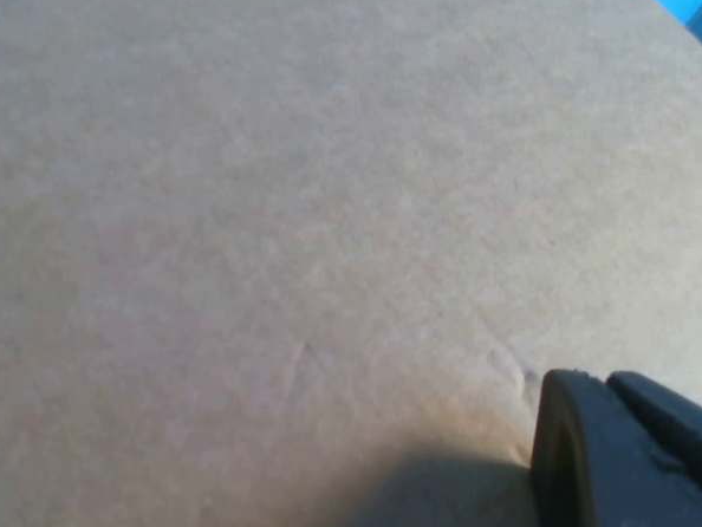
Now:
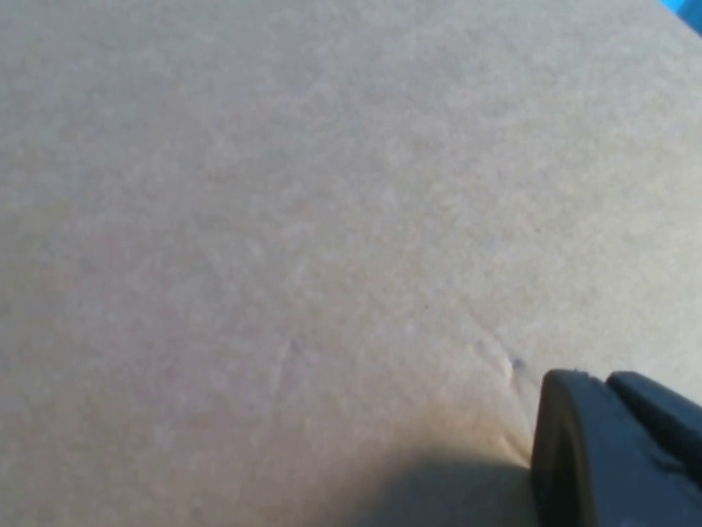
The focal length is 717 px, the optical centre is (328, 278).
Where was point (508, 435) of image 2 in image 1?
[519, 446]
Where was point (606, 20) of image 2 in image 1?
[624, 37]
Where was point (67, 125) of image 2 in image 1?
[87, 115]
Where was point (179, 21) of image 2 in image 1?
[201, 16]
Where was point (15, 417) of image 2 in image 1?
[27, 407]
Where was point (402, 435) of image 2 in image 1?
[413, 442]
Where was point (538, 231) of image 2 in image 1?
[553, 243]
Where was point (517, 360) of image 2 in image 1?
[529, 372]
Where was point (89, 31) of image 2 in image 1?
[111, 21]
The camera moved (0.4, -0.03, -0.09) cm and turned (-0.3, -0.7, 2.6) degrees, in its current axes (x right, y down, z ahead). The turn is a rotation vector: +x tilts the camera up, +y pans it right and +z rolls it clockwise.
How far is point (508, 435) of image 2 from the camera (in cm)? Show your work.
Match in image 1: (519, 446)
Lens distortion: small
With the camera's turn undone = (519, 446) rotated by (0.3, 0.7, -2.6) degrees = (536, 434)
Disparity in x = 536 - 508 = 28 px
Pixels from centre = 536 - 328 = 208 px
Depth = (focal length · move right - pixels from centre · move ahead) / disparity = (717 · 0.4 - 208 · (-0.09)) / 28 = (286.8 - (-18.72)) / 28 = 305.52 / 28 = 10.9 cm
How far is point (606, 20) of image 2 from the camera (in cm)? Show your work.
Match in image 1: (624, 37)
Lens distortion: small
With the camera's turn undone = (624, 37) rotated by (0.3, 0.7, -2.6) degrees = (623, 18)
Disparity in x = 623 - 606 = 17 px
Pixels from centre = 623 - 328 = 295 px
Depth = (focal length · move right - pixels from centre · move ahead) / disparity = (717 · 0.4 - 295 · (-0.09)) / 17 = (286.8 - (-26.55)) / 17 = 313.35 / 17 = 18.4 cm
